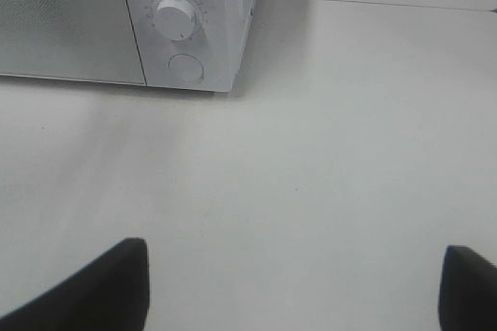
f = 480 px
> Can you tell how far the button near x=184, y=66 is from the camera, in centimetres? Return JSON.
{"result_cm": 49.6}
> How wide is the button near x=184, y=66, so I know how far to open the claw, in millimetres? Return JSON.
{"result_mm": 36}
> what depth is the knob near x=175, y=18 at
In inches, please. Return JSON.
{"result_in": 17.3}
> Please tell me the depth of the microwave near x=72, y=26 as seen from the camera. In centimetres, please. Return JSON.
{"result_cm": 47.0}
